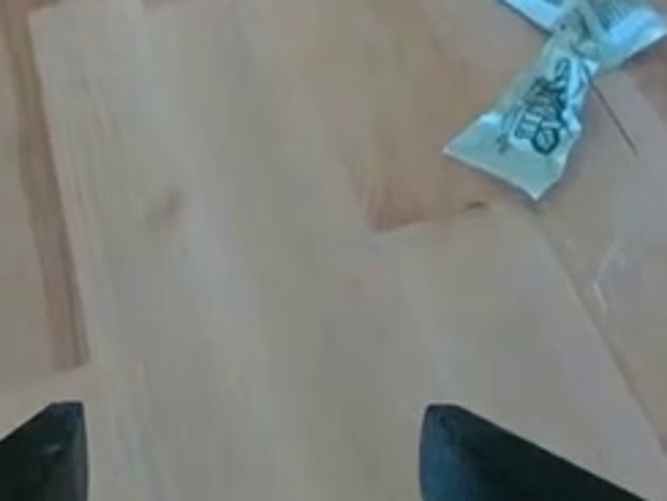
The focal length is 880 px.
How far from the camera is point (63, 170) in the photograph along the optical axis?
282 millimetres

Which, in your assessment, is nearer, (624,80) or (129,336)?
(129,336)

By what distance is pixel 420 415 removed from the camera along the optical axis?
0.754 feet

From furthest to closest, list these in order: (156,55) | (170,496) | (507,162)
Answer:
(156,55), (507,162), (170,496)

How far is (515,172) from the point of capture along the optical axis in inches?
10.38

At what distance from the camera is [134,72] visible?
0.304m

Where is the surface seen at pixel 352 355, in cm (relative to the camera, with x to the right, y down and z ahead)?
(0.4, 2.8, 24.0)

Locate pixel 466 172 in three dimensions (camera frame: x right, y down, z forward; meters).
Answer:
(0.037, -0.022, 0.269)

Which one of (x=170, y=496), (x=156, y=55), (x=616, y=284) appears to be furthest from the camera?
(x=156, y=55)

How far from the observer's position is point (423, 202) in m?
0.265

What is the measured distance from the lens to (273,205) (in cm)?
26.8

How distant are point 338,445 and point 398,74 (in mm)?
126

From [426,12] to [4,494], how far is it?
259 millimetres

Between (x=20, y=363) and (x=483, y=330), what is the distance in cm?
12.9

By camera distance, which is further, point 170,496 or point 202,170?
point 202,170

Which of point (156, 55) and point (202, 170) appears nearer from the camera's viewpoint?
point (202, 170)

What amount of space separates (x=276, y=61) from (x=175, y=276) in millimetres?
87

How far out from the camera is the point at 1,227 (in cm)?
27.1

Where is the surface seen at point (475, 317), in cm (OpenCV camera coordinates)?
(3.6, 1.8, 24.4)

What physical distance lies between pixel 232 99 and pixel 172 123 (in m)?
0.021

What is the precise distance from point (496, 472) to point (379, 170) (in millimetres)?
189

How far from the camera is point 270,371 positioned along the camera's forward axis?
238mm

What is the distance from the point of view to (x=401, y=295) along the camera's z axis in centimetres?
24.8
